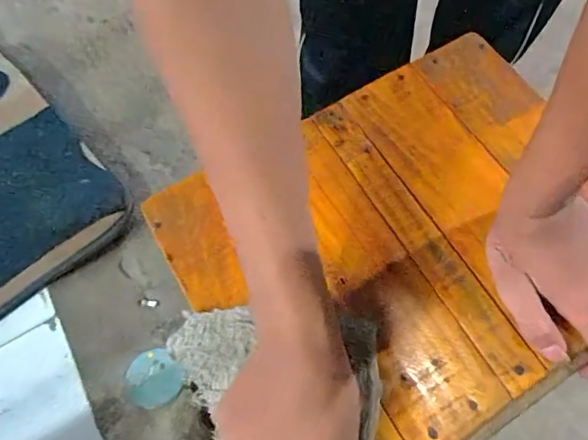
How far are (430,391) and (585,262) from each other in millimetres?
133

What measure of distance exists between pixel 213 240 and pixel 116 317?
1.767 feet

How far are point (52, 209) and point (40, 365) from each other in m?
0.27

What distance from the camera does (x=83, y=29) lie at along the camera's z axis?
1169 millimetres

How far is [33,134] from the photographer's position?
99.3 centimetres

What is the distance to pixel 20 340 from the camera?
0.82 metres

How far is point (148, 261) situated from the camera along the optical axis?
0.90m

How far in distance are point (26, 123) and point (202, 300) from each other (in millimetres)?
835

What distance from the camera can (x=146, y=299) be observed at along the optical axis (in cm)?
86.1

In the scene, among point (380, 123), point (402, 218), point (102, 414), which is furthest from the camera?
point (102, 414)

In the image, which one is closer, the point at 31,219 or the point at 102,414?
the point at 102,414

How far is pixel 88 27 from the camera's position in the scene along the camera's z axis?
3.837ft

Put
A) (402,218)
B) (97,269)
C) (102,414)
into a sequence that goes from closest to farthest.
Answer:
(402,218) < (102,414) < (97,269)

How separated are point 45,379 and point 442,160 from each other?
69.9 centimetres

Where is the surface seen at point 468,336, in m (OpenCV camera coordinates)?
(0.120, 0.080, 0.322)

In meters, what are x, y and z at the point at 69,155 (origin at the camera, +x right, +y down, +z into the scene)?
(-0.410, -0.119, 0.962)

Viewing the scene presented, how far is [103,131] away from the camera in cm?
100.8

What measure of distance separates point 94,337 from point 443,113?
666mm

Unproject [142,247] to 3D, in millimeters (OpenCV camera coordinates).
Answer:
(-268, 50, 918)

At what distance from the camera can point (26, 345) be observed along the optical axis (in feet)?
2.67

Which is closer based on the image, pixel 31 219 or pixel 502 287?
pixel 502 287

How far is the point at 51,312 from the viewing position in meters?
0.83

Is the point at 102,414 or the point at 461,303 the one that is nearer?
the point at 461,303
